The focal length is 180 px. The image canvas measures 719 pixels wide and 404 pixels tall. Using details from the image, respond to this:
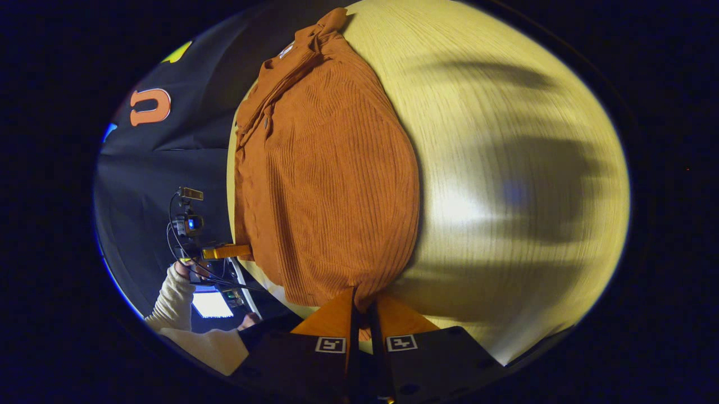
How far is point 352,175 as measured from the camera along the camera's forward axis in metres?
0.14

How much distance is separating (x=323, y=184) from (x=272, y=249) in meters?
0.17

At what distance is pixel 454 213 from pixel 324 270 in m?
0.13

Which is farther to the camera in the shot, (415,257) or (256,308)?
(256,308)

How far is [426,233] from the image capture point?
11.2 centimetres

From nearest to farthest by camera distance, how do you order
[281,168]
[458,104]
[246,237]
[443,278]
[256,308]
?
[458,104]
[443,278]
[281,168]
[246,237]
[256,308]

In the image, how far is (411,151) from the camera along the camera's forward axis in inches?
4.22

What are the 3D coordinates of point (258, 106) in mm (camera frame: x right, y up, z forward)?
(-183, 205, 238)

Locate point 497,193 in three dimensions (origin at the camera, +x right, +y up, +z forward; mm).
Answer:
(77, 8, 80)

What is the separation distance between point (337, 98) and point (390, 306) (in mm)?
197

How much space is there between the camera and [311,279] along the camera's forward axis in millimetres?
180

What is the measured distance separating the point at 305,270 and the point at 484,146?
21.1 centimetres

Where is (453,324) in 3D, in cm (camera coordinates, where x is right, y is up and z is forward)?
(7.3, -10.5, 9.8)

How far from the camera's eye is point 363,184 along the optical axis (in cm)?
13.0

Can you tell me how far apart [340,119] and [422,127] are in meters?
0.07

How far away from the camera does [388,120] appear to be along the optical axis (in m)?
0.11

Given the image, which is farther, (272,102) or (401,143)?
(272,102)

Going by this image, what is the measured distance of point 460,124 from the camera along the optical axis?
3.47 inches

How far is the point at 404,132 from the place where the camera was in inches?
4.31

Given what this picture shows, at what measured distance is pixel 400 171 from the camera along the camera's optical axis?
11.3cm

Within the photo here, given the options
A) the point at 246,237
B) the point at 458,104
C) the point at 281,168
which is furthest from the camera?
the point at 246,237

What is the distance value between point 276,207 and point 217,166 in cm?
95.3

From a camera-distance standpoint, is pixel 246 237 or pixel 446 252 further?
pixel 246 237
